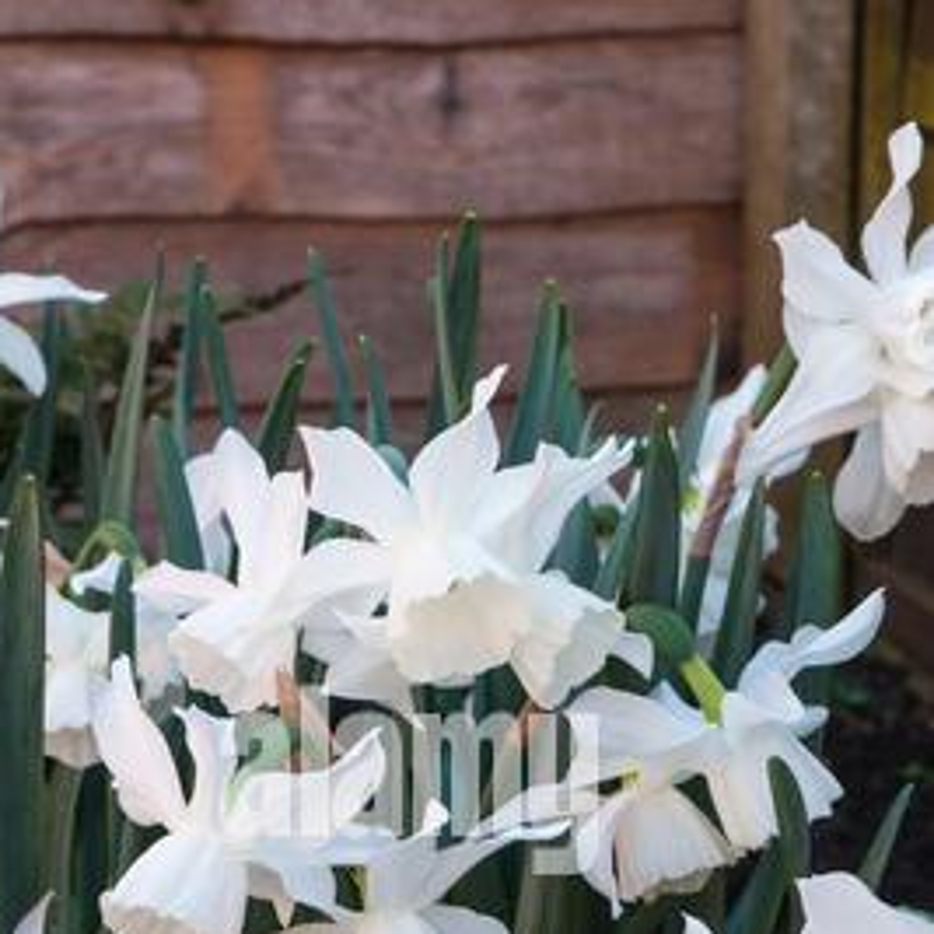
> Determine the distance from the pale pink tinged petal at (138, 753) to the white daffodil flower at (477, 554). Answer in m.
0.093
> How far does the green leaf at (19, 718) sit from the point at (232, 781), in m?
0.117
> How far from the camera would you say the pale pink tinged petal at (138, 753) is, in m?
0.949
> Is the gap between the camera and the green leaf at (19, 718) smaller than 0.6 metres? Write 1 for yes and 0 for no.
0
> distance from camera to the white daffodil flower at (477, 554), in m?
0.920
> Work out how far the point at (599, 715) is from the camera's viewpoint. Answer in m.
0.955
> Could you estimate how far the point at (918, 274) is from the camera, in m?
1.004
